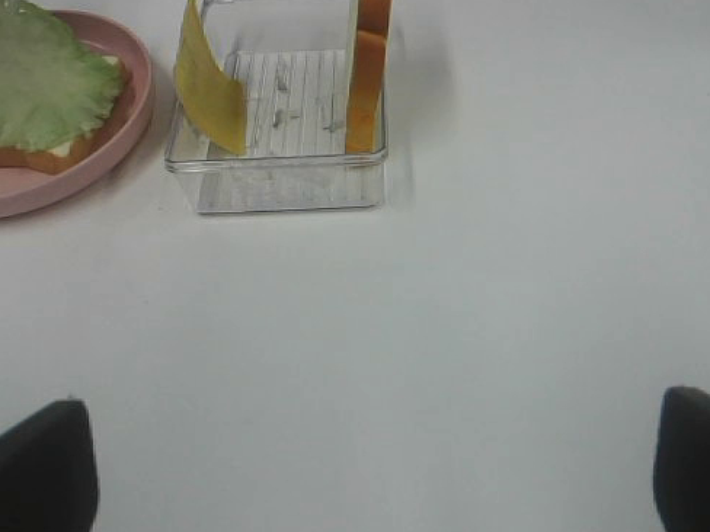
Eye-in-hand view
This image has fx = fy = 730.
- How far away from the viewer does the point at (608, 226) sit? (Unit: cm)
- Approx. 43.4 cm.
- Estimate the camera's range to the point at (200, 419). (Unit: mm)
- Approx. 375 mm.
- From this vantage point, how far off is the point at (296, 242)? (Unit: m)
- Approx. 0.447 m.
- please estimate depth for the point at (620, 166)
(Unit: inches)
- Approx. 18.3 in.
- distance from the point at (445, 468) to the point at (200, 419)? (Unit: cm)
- Approx. 12.7 cm.
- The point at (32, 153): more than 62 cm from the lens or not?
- No.
